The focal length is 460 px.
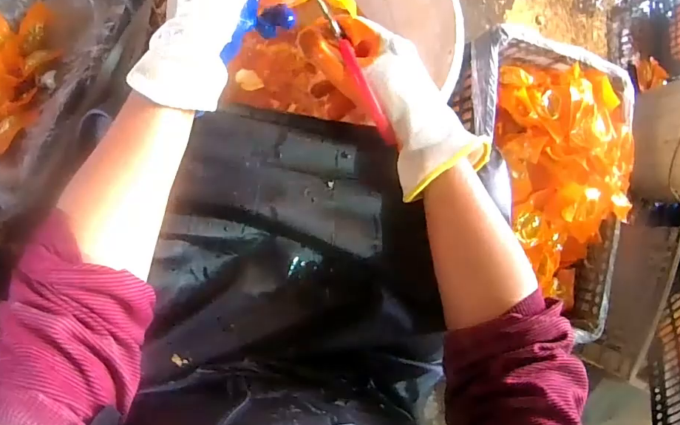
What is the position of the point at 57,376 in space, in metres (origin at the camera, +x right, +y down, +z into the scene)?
(-0.139, 0.090, 0.191)

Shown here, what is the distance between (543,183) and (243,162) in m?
0.486

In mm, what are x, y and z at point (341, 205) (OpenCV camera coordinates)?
(1, -6, 365)

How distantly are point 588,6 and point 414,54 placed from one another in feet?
2.727

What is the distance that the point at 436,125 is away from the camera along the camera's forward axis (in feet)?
1.126

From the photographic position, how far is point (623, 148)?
0.632 meters

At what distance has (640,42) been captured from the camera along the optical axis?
3.046ft

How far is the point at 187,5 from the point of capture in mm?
282

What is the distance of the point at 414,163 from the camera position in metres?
0.348

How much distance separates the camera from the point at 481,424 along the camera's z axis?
0.280m

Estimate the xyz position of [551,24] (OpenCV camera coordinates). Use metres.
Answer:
(0.475, -0.376, 0.844)

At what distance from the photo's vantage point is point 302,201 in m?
0.356

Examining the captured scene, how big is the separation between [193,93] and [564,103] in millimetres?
541

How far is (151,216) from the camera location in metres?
0.296

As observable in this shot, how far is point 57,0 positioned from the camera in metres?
0.508

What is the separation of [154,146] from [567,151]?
1.845ft
